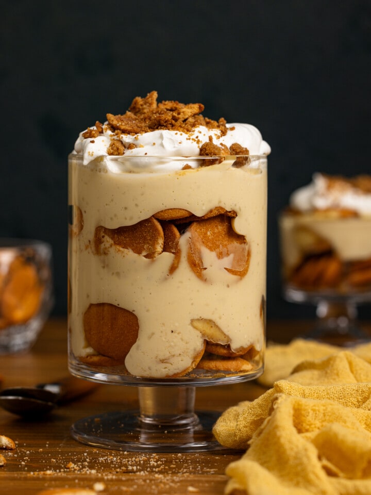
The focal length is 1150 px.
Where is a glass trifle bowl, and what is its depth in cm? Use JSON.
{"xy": [166, 287], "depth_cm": 58.4}
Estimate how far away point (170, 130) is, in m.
0.588
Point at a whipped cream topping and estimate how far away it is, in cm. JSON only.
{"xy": [168, 144], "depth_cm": 58.1}
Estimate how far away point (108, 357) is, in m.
0.594
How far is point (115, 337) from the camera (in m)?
0.588
